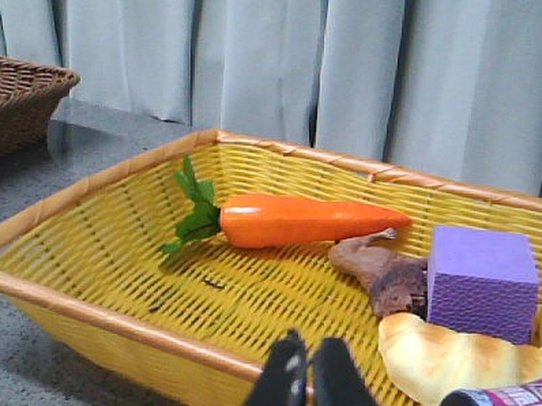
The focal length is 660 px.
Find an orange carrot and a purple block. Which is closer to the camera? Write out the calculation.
Orange carrot: at (252, 218), depth ≈ 48.1 cm
Purple block: at (482, 275), depth ≈ 38.3 cm
Compare the depths: 38.3 < 48.1
Answer: purple block
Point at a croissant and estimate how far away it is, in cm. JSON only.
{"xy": [431, 360], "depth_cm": 34.9}
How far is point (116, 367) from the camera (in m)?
0.345
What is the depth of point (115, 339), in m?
0.311
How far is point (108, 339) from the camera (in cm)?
31.5
